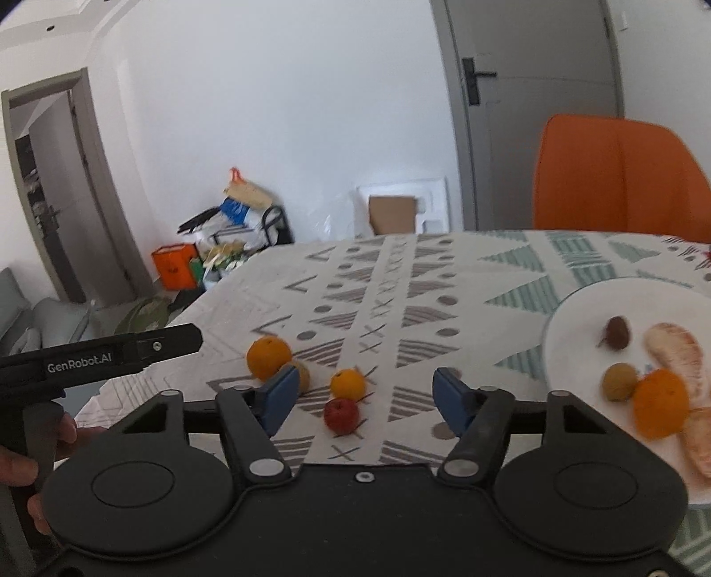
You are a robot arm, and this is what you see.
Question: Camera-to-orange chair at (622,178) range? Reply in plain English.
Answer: 52.1cm.

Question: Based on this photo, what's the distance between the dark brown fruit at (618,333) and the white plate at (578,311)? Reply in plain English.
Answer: Close to 3.8cm.

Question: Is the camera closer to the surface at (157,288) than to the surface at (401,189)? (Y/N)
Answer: N

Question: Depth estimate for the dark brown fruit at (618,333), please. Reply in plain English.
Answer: Its depth is about 19.5cm.

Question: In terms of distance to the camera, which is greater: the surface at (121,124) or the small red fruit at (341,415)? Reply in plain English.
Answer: I'd go with the surface at (121,124).

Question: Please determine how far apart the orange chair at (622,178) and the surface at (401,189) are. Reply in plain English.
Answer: Somewhere around 118.3cm.

